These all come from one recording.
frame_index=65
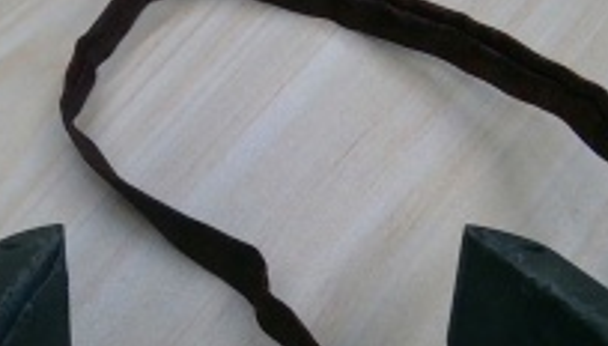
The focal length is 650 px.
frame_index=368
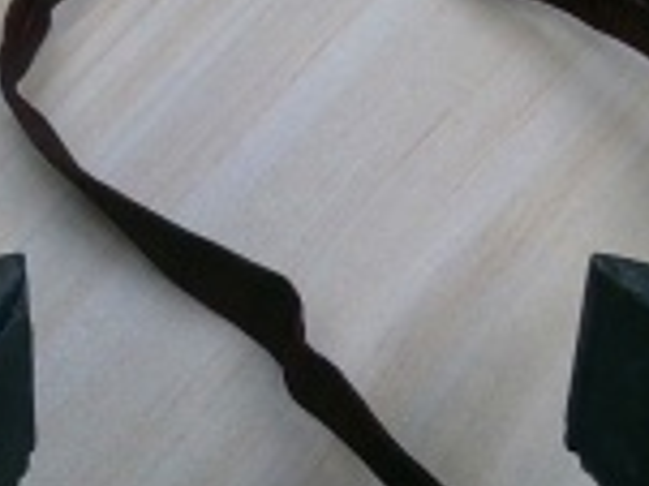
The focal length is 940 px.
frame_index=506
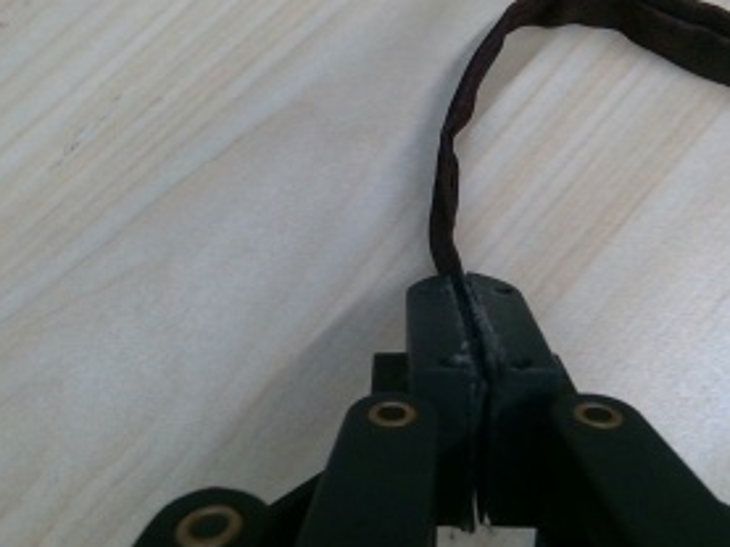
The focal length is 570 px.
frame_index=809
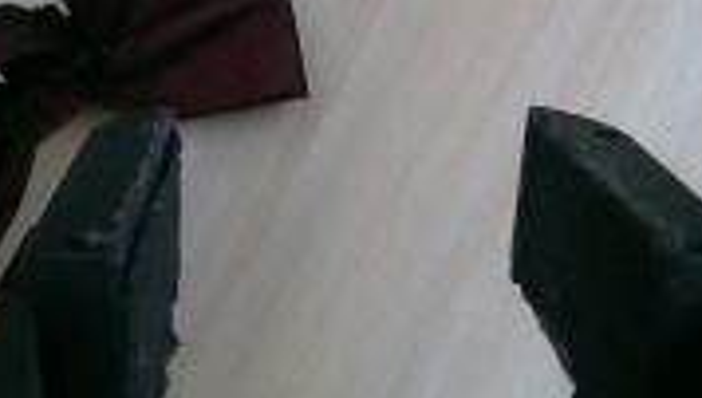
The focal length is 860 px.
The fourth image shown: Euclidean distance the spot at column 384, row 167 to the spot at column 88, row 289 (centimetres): 14.5
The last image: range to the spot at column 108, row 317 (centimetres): 7.3
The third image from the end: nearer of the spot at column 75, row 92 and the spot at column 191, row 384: spot at column 191, row 384
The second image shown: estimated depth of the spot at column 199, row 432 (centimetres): 13.9
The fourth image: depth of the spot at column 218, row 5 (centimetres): 19.7
